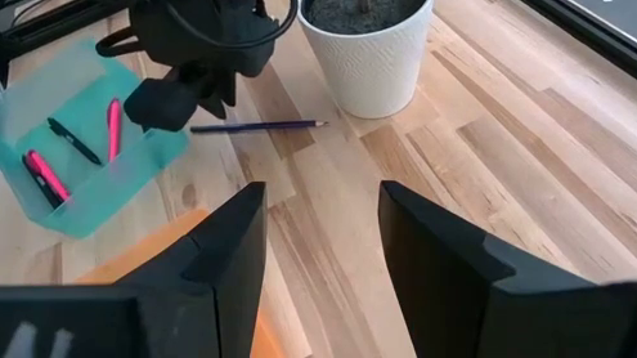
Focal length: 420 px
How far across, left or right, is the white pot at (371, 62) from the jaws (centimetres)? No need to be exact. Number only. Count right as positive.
7
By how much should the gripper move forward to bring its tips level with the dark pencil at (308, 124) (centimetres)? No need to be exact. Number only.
36
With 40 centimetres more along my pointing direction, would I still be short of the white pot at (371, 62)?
No
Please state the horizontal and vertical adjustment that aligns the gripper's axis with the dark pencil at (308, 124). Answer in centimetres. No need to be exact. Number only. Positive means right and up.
(1, -11)
